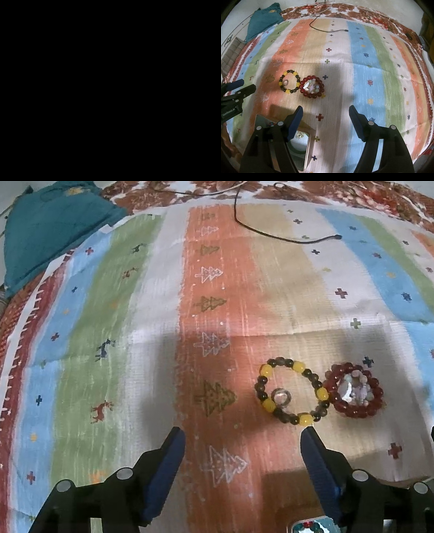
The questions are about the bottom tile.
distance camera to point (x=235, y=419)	8.4 inches
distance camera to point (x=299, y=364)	9.4 inches
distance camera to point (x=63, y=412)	9.4 inches
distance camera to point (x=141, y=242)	15.8 inches
